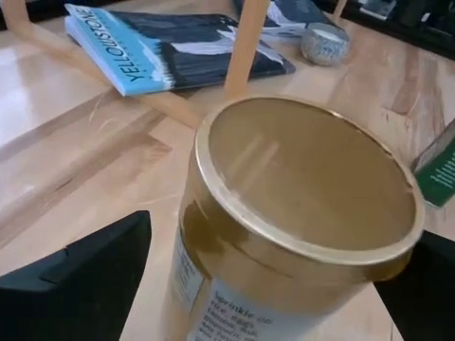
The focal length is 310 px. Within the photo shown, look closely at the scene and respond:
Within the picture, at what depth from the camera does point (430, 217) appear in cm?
25.7

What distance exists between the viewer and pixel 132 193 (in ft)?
0.669

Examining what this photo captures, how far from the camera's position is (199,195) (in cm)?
7.7

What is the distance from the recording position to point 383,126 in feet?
1.136

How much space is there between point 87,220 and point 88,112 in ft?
0.357

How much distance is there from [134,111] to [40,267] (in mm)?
216

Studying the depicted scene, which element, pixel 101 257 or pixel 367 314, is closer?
pixel 101 257

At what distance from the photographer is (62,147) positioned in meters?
0.216

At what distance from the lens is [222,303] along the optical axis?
0.282 ft

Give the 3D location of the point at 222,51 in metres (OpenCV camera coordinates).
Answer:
(-0.006, -0.134, 0.346)

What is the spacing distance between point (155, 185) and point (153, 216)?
27mm

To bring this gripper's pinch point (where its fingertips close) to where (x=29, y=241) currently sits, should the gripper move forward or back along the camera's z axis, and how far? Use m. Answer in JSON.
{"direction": "forward", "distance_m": 0.054}

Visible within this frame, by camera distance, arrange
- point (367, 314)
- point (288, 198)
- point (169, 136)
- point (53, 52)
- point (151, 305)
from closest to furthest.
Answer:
point (288, 198) < point (151, 305) < point (367, 314) < point (169, 136) < point (53, 52)

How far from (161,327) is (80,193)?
0.323 feet

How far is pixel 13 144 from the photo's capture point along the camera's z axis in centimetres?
20.9

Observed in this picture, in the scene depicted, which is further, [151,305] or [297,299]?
[151,305]

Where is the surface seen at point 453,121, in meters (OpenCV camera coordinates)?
(0.185, -0.040, 0.255)

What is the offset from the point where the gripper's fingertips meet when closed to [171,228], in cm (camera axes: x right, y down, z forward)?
(-4.2, 1.6, 8.1)

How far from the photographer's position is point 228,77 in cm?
22.1

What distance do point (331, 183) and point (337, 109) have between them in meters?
0.269

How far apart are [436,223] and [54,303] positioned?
0.284 meters

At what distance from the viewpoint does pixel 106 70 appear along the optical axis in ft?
0.875

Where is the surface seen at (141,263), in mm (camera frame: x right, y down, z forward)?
(-27, 29, 95)

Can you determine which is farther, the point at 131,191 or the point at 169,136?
the point at 169,136

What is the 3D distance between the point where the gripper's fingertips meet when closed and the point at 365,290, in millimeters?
128

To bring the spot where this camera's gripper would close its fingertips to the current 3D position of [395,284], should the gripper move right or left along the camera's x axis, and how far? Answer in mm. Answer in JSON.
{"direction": "right", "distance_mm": 38}

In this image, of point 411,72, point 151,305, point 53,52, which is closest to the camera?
point 151,305
